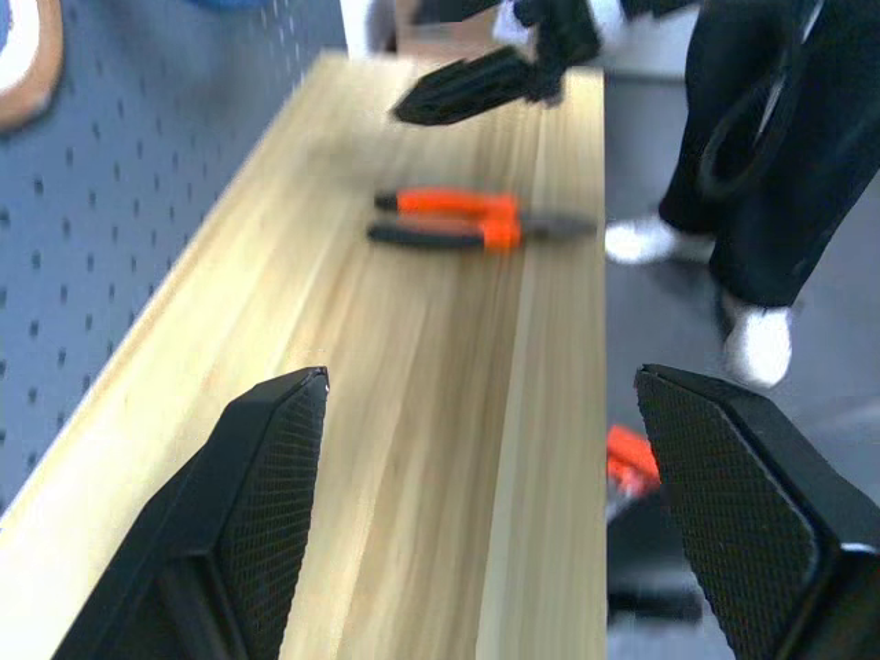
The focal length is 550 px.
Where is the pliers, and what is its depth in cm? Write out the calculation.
Position in the image: (490, 223)
Edge pixels: (397, 216), (595, 227)
Size in pixels = √((595 - 397)² + (227 - 216)²) = 198 px
Actual size ≈ 13.9 cm
Distance from the camera = focal length · actual size / size in pixels = 550 · 13.9 / 198 = 38.6 cm
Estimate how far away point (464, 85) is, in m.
0.263
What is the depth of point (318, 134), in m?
0.450
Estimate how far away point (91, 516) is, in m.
0.255
